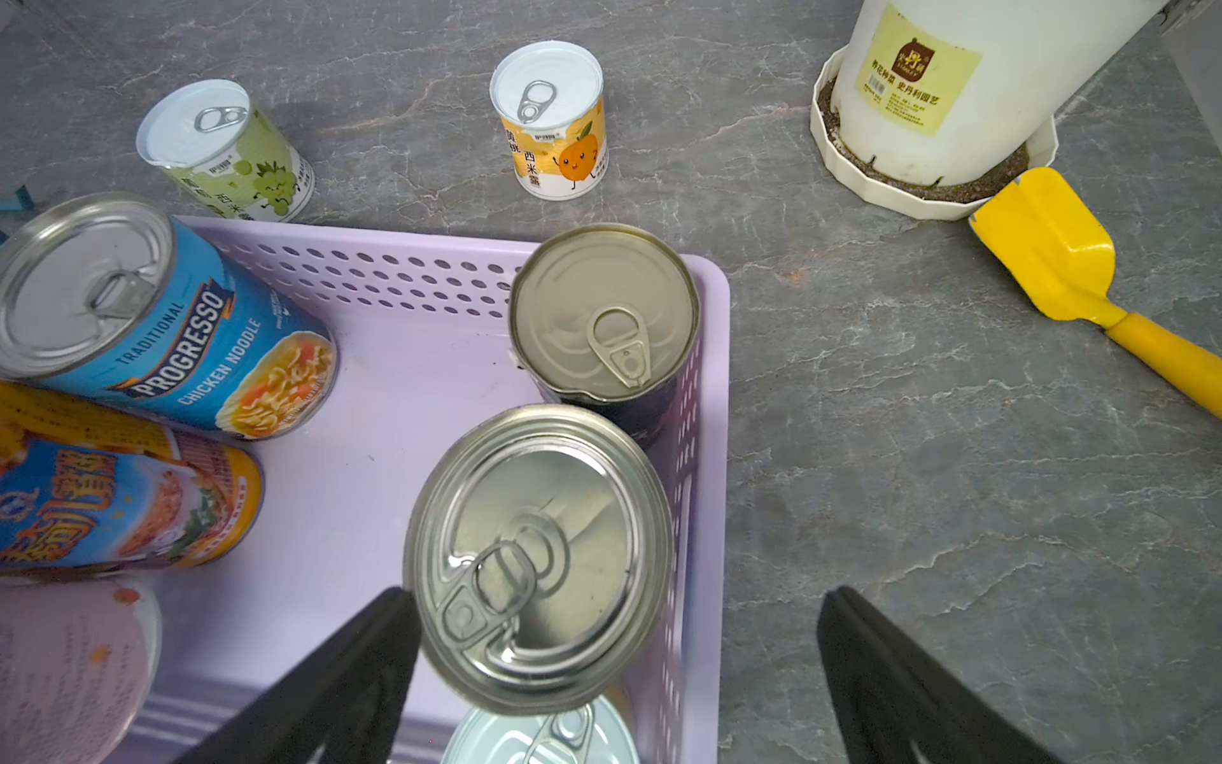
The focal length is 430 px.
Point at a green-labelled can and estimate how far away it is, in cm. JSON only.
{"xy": [226, 152], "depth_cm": 28.0}
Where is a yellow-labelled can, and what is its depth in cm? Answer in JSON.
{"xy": [552, 119], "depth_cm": 27.0}
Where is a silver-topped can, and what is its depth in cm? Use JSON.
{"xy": [540, 559], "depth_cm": 13.7}
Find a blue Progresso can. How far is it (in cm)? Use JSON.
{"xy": [158, 316], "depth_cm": 18.2}
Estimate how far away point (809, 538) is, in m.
0.234
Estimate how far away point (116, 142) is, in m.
0.374
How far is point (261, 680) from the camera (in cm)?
22.5
